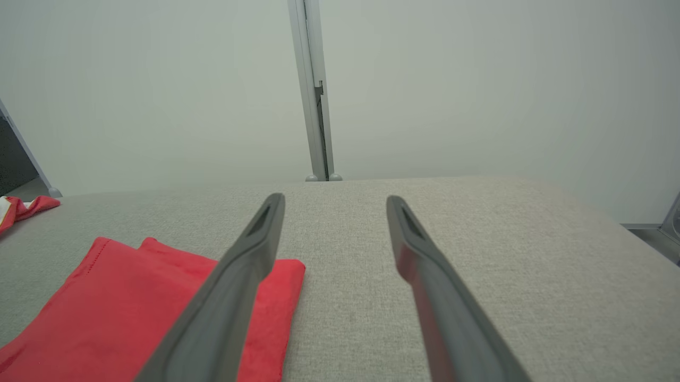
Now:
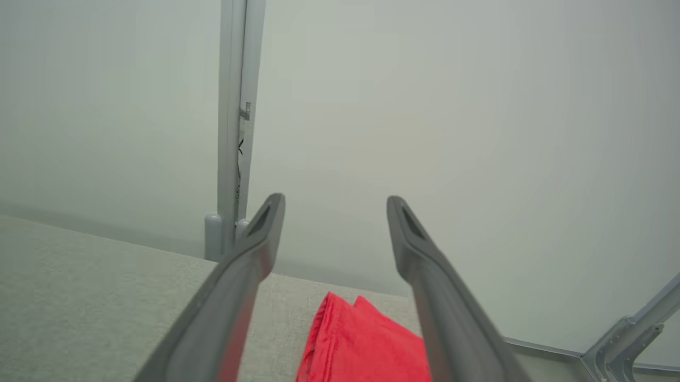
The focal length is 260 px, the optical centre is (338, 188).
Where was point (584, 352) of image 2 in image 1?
[661, 222]
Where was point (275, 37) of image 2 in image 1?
[331, 27]
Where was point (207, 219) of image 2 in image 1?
[307, 179]
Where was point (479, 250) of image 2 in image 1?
[529, 145]
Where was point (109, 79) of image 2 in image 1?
[225, 95]
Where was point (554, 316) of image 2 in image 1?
[620, 192]
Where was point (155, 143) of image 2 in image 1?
[262, 132]
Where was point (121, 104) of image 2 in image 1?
[236, 110]
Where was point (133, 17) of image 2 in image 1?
[235, 46]
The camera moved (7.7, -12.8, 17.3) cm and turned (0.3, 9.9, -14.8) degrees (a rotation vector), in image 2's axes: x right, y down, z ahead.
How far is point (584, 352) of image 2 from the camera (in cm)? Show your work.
In image 1: (661, 222)
Lens distortion: too large to triangulate
Depth: about 69.5 cm
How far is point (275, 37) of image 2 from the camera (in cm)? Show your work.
In image 1: (331, 27)
Lens distortion: small
Corrected for the turn = (331, 27) rotated by (-0.3, -9.9, 14.8) degrees = (328, 26)
Parallax in x = 328 - 275 = 53 px
Pixels from centre = 328 - 338 = -10 px
Depth = (focal length * move right - pixels from centre * move ahead) / parallax = (260 * 7.7 - (-10) * 17.3) / 53 = (2002 - (-173)) / 53 = 2175 / 53 = 41.0 cm
